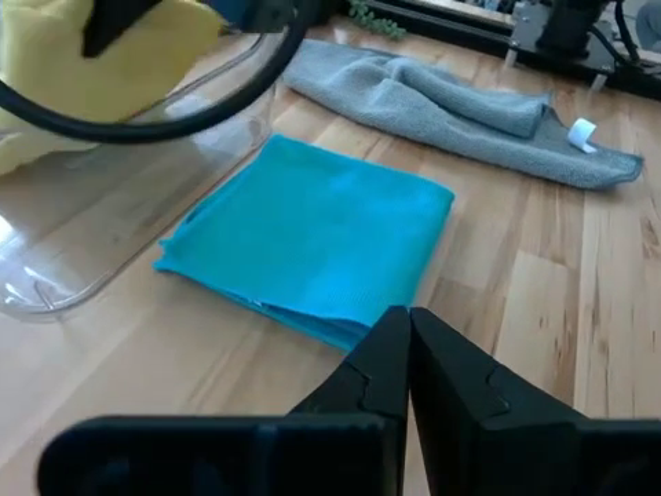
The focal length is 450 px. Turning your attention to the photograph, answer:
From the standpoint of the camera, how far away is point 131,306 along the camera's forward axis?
0.797ft

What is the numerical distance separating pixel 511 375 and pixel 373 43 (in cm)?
53.8

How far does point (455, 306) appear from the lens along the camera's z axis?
0.26 m

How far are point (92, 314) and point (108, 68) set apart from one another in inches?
5.50

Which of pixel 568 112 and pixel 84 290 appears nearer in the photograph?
pixel 84 290

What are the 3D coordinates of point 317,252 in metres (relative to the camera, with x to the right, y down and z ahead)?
(-0.007, 0.003, 0.262)

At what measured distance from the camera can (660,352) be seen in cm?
24.0

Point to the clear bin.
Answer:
(69, 219)

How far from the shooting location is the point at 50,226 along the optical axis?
0.28m

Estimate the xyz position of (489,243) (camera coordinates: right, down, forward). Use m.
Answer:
(0.109, -0.003, 0.298)

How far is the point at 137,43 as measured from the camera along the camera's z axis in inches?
10.49

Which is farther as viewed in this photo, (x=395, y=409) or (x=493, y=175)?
(x=493, y=175)

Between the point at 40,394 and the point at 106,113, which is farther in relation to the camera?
the point at 106,113

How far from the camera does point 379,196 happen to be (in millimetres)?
299

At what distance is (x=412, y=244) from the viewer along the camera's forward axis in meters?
0.27

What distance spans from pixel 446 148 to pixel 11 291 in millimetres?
310

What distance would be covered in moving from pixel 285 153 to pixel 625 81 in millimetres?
434

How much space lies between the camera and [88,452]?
35 mm
